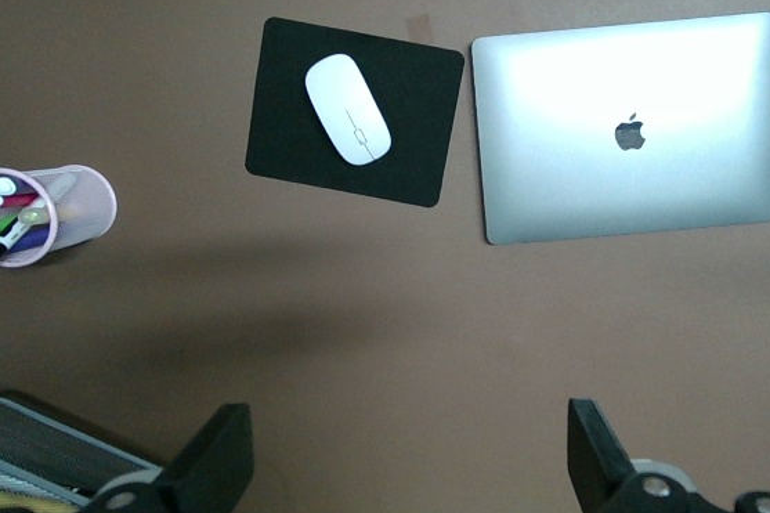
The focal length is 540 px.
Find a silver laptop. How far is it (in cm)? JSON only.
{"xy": [622, 129], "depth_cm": 54.2}
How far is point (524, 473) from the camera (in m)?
0.605
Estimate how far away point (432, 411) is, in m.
0.596
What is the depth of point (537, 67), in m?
0.534
